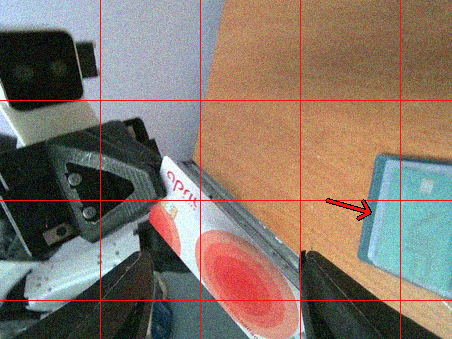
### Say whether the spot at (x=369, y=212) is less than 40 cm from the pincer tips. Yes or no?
yes

